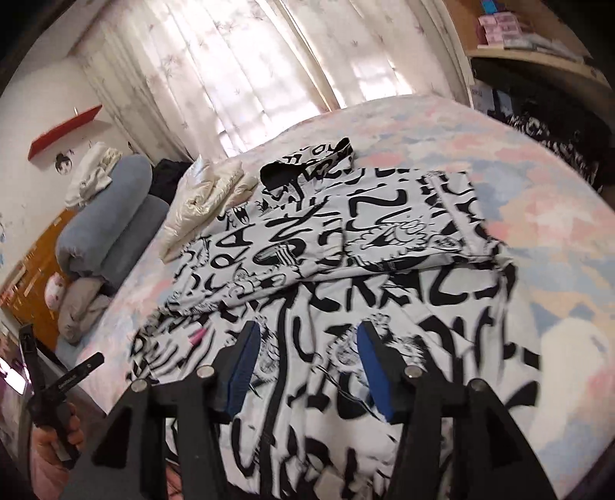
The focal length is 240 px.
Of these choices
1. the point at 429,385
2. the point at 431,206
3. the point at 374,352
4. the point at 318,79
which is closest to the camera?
the point at 429,385

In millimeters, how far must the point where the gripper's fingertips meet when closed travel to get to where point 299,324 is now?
143

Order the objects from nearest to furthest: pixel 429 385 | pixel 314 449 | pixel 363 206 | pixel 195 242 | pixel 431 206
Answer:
pixel 429 385, pixel 314 449, pixel 431 206, pixel 363 206, pixel 195 242

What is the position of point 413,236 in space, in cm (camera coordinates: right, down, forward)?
(14.7, -3.9, 30.5)

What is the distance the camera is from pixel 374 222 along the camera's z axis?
377mm

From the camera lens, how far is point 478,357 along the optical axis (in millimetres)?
147

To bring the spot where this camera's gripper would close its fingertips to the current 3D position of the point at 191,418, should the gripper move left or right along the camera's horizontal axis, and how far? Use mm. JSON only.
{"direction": "left", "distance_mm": 35}

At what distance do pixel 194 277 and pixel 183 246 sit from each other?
8.41 inches

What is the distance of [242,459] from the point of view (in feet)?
0.52

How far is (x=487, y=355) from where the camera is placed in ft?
0.47

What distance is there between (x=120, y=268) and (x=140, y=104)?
4.184 feet

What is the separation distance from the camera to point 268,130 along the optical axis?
1.37 meters

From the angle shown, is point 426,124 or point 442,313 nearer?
point 442,313

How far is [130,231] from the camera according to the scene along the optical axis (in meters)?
0.88

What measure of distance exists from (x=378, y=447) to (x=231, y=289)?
0.32 m

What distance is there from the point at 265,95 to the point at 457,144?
123.2 centimetres

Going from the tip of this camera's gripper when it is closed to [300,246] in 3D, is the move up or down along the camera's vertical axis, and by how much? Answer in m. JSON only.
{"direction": "up", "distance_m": 0.065}

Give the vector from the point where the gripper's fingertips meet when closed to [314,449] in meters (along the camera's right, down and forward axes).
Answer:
(0.005, 0.114, 0.019)

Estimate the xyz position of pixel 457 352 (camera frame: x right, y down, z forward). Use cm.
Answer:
(12.8, 7.5, 16.2)

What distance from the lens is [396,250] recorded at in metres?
0.30

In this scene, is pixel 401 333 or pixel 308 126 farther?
pixel 308 126

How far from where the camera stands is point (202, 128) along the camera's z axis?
1.30m

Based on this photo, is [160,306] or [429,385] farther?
[160,306]

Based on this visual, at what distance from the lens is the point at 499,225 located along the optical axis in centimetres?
25.4

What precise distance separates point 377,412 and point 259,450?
11.2 cm

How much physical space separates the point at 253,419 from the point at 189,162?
1734 millimetres

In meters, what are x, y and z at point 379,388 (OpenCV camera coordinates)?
(0.026, 0.046, 0.075)
